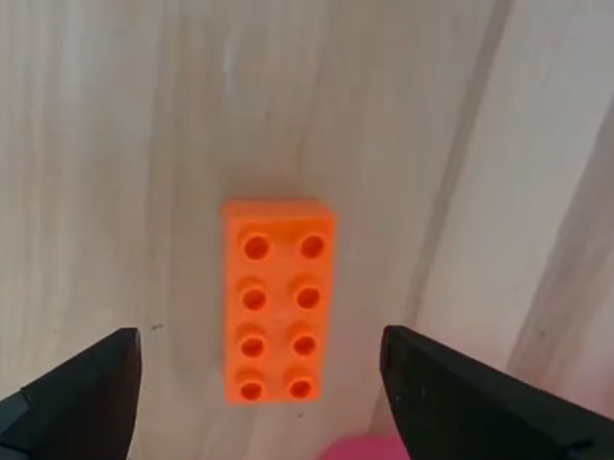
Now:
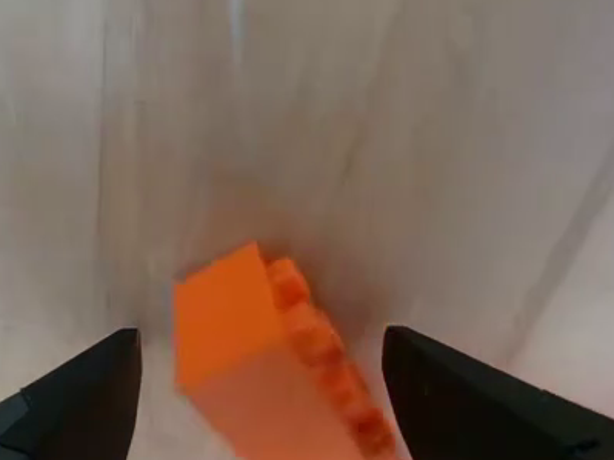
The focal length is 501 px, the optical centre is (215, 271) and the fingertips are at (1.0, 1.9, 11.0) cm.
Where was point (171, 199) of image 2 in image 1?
[193, 182]
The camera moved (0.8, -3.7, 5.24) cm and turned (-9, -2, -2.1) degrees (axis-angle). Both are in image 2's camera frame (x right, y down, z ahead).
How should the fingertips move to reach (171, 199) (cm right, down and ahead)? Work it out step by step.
Same point in image 1: (193, 182)
Lens distortion: small
With the camera's turn undone = (193, 182) rotated by (9, 2, 2.1) degrees = (215, 97)
Disparity in y = 97 - 199 = -102 px
Pixels from centre = 97 - 271 = -174 px
Depth = (focal length · move down - pixels from centre · move ahead) / disparity = (501 · (-3.7) - (-174) · 5.24) / (-102) = (-1853.7 - (-911.76)) / (-102) = -941.94 / (-102) = 9.2 cm
Right of the camera = (x - centre x) · depth / focal length = (171 - 215) · 9.2 / 501 = -0.8 cm
Down from the camera = (y - centre y) · depth / focal length = (199 - 271) · 9.2 / 501 = -1.3 cm
From the fingertips = (right, down, depth) - fingertips = (-0.8, -1.3, 9.2) - (1.0, 1.9, 11.0) = (-1.8, -3.2, -1.8) cm
Would the fingertips close on that exact spot? no
